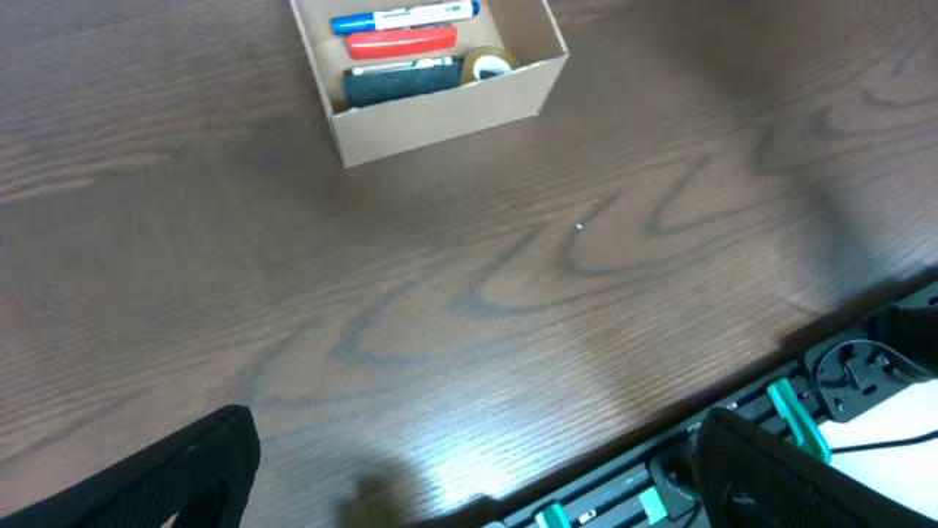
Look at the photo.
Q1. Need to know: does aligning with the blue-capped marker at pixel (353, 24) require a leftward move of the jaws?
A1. yes

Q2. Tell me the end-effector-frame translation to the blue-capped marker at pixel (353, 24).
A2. The TCP reaches the blue-capped marker at pixel (353, 24) after a tool-frame translation of 10.6 centimeters to the left, 7.9 centimeters up and 40.2 centimeters forward.

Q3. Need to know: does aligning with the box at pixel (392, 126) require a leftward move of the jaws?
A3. yes

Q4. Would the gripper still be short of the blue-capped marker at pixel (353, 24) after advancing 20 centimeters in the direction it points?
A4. yes

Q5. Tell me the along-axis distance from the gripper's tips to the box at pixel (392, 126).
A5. Along the tool axis, the box at pixel (392, 126) sits beyond the tool tip by 31.7 centimeters.

